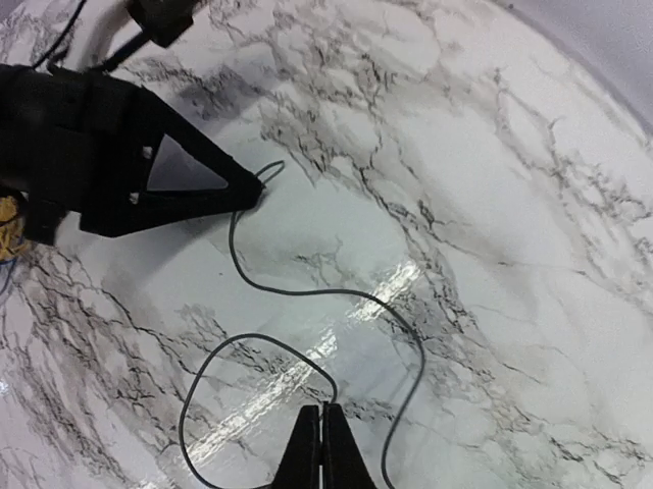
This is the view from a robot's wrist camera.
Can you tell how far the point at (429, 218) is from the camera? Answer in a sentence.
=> In this image, the depth of the point at (429, 218) is roughly 17.7 cm.
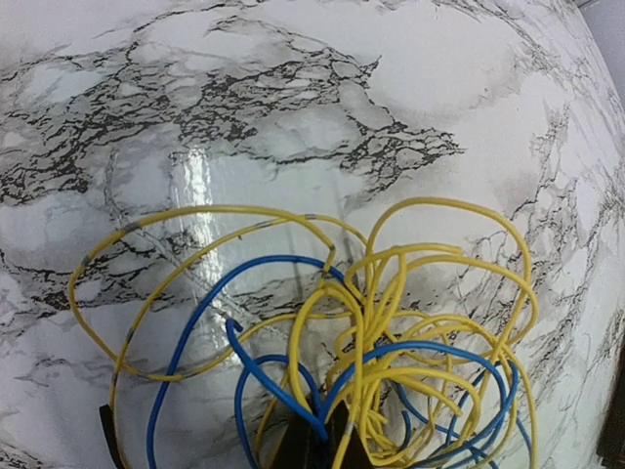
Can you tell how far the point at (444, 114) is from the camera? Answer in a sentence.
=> In this image, the depth of the point at (444, 114) is roughly 14.0 cm.
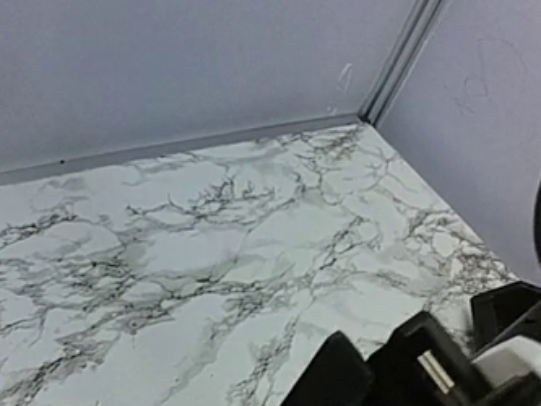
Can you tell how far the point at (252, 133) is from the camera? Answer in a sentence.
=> In this image, the depth of the point at (252, 133) is roughly 78.4 cm.
